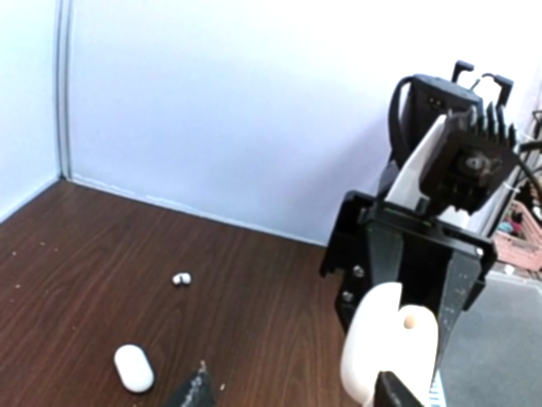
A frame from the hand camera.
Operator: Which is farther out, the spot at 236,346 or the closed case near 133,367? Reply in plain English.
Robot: The farther one is the spot at 236,346.
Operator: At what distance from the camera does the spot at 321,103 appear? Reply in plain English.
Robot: Depth: 0.640 m.
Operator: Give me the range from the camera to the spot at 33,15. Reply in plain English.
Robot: The camera is 0.538 m from the spot at 33,15.
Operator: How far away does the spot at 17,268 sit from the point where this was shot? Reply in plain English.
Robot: It's 0.481 m away.
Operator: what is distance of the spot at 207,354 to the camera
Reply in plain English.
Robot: 0.438 m from the camera.
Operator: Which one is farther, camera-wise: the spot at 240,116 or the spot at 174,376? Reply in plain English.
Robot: Probably the spot at 240,116.
